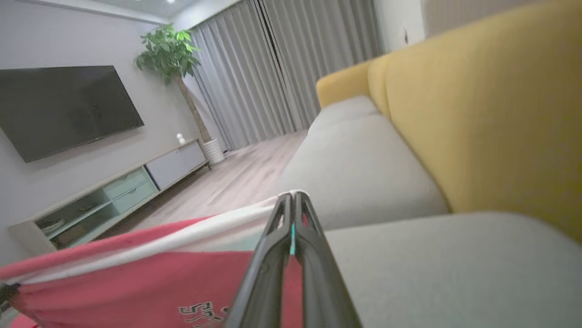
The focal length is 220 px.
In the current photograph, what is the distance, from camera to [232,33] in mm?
3425

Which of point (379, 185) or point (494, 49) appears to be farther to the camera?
point (379, 185)

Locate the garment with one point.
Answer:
[136, 282]

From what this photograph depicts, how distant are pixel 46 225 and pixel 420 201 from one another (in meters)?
2.464

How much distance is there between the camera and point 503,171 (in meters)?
0.431

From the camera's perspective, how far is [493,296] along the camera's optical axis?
270 mm

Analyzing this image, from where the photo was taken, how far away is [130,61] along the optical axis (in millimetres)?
2731

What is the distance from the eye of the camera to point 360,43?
10.253 ft

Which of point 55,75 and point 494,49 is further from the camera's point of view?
point 55,75

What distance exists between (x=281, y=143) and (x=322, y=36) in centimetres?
163.8

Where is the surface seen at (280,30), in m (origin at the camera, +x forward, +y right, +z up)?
(3.265, -0.163, 2.238)

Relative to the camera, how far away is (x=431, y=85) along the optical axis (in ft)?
1.891

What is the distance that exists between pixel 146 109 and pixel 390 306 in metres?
3.401

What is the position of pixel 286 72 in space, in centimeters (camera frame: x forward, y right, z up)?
(350.2, -7.4, 172.5)

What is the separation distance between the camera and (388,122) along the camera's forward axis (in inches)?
49.95

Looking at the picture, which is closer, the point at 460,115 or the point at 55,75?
the point at 460,115

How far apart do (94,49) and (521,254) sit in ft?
11.691

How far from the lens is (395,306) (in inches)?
11.71
